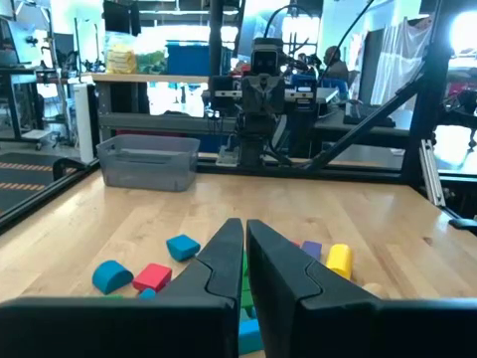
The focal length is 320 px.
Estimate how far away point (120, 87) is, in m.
2.47
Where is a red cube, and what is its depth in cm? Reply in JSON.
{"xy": [154, 277], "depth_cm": 35.5}
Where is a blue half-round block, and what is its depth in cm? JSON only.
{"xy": [112, 276], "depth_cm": 35.8}
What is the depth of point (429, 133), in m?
0.68
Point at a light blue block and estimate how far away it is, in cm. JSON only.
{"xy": [251, 344], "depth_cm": 28.6}
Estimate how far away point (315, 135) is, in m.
1.08
